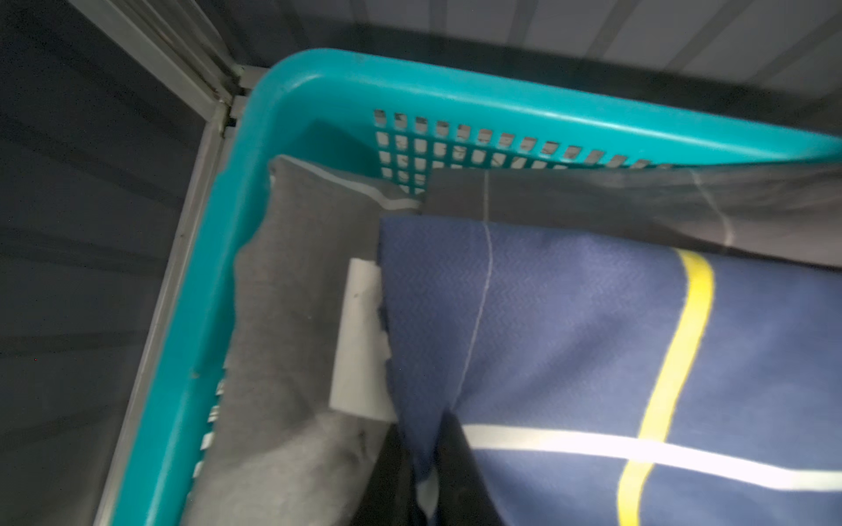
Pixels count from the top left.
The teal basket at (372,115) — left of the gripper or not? yes
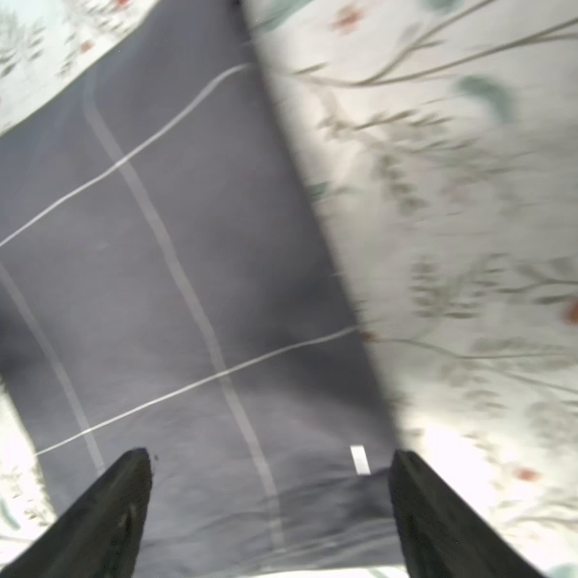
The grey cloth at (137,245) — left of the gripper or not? yes
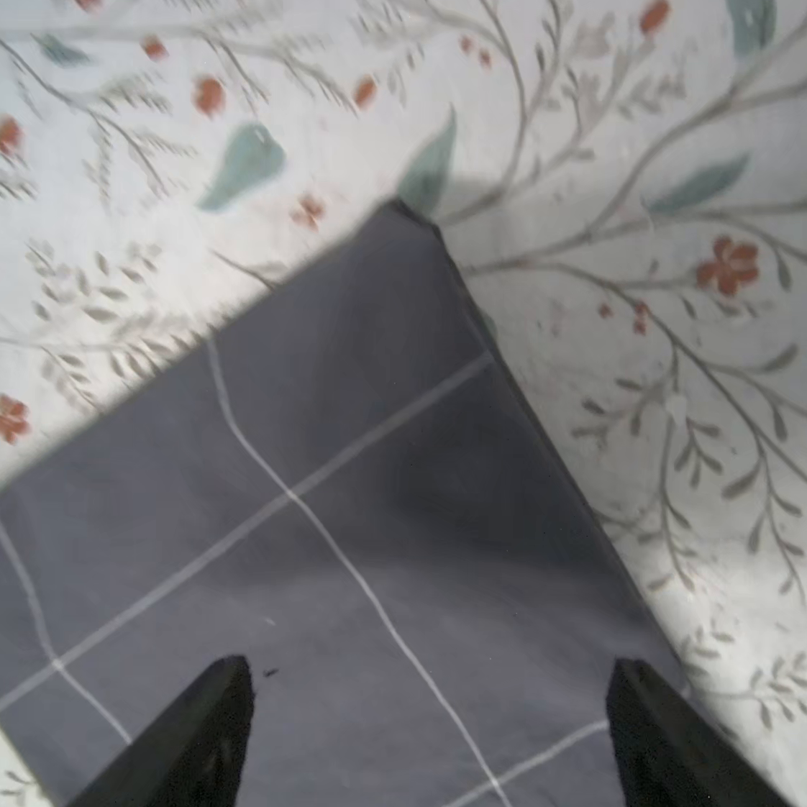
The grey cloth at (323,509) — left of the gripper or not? yes
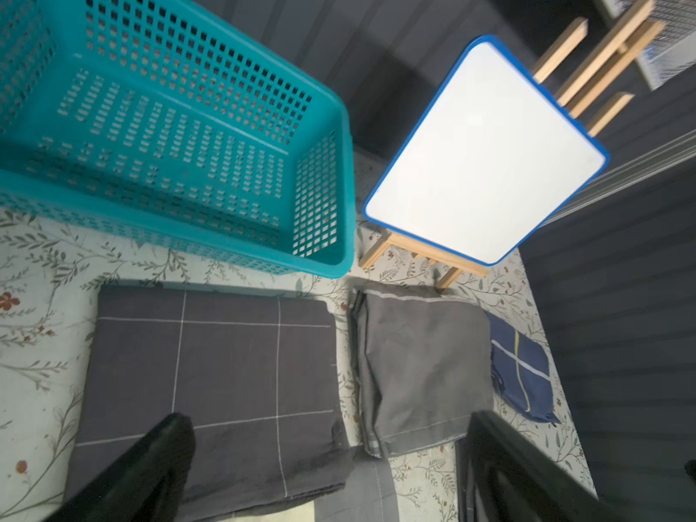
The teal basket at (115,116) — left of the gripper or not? yes
